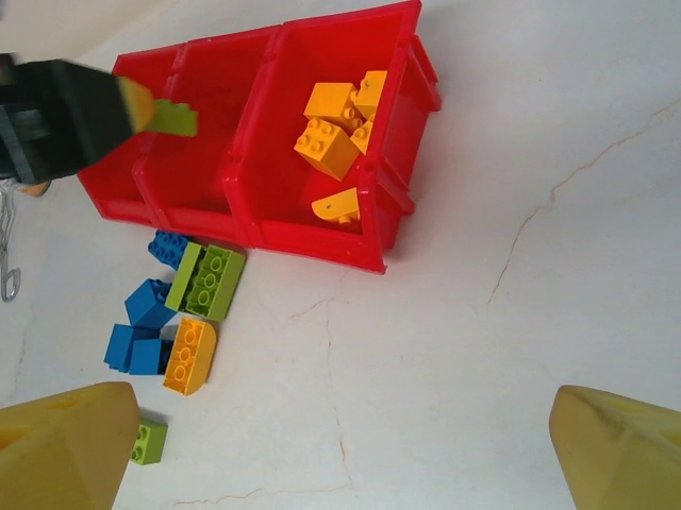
Q1. To reach the brick at pixel x=173, y=118, does the tray at pixel x=319, y=250 need to go left or right, judging by the image?
A1. left

Q2. Image-space vertical direction needed to move the brick at pixel x=173, y=118 onto the tray at pixel x=319, y=250: up or down?
A2. down

